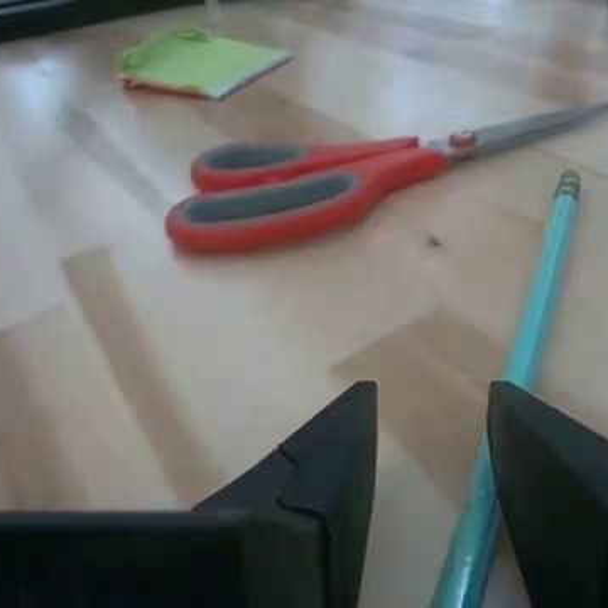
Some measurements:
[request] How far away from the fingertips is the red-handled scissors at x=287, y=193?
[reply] 0.106m
